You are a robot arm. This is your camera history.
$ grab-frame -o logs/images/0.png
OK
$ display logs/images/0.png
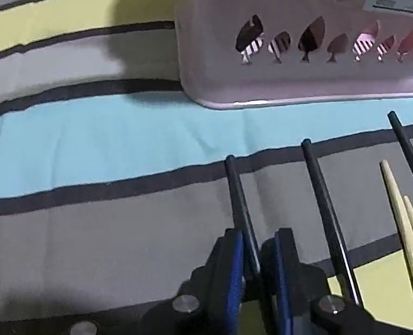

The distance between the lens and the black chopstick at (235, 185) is 134 mm.
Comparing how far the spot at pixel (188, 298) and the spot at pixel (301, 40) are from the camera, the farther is the spot at pixel (301, 40).
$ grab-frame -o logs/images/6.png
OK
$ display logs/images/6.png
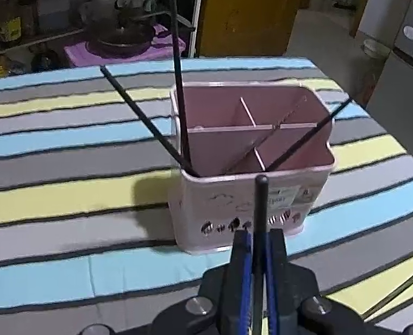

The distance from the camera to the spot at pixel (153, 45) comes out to 1462 mm.
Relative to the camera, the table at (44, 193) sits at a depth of 363 mm.
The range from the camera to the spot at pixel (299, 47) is 2432 mm.
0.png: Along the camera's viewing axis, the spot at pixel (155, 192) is 131 mm out.
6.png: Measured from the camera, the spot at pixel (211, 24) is 1662 mm away.
